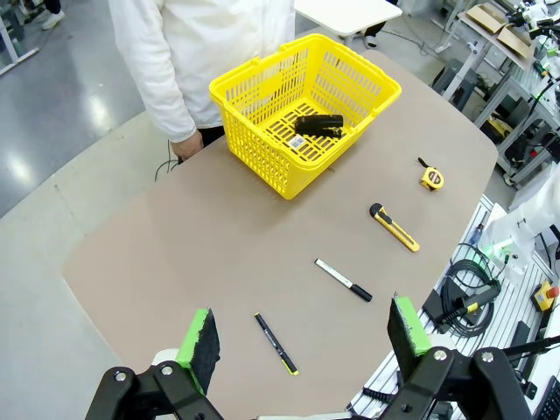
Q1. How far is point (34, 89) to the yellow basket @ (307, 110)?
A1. 229.2 cm

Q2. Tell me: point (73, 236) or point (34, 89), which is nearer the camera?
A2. point (73, 236)

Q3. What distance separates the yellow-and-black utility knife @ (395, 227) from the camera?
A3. 67.9 cm

